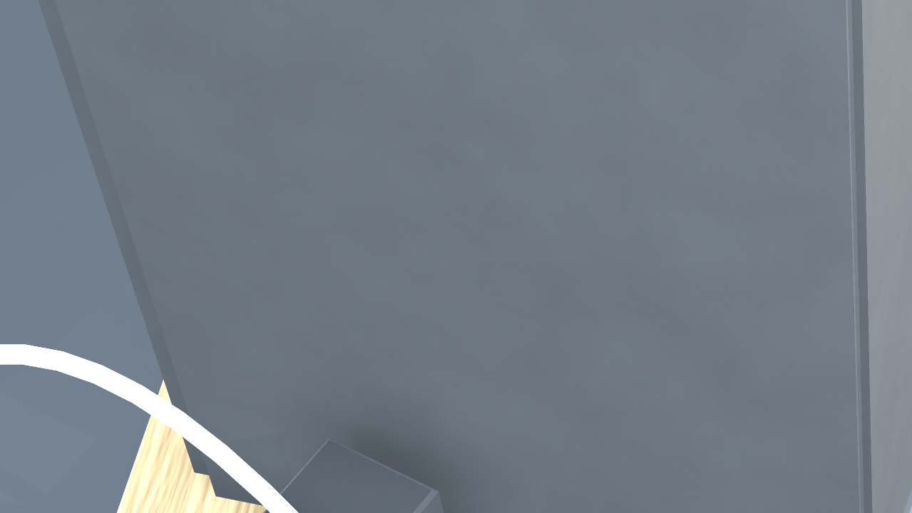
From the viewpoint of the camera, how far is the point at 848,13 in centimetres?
86.2

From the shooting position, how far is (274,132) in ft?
3.289

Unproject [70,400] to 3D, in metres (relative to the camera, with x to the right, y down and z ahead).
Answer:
(-0.193, 0.072, 1.270)

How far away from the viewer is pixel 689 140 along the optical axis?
92.8cm

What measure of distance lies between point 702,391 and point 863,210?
0.130m

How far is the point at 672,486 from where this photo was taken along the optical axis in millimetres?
1087

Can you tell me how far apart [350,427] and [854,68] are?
341 millimetres

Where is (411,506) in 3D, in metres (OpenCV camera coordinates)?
(-0.019, 0.108, 1.095)

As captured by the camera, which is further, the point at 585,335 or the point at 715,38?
the point at 585,335

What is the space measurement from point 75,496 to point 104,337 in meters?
0.102

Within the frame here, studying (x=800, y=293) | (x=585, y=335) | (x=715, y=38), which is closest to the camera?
(x=715, y=38)

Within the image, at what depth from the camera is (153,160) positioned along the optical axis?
1041 mm

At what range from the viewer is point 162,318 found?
1.121 metres

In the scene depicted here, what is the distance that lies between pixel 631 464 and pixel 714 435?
4.9 centimetres

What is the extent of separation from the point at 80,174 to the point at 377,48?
1.542 ft

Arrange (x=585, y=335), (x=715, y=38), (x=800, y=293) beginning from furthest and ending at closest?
(x=585, y=335)
(x=800, y=293)
(x=715, y=38)

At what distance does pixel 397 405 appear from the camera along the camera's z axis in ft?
3.643

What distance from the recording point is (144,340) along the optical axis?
4.238ft

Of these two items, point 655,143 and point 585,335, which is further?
point 585,335

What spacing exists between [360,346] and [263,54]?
0.168 metres

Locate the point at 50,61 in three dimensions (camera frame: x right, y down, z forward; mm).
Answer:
(-232, -111, 1450)

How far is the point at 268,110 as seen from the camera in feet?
3.260
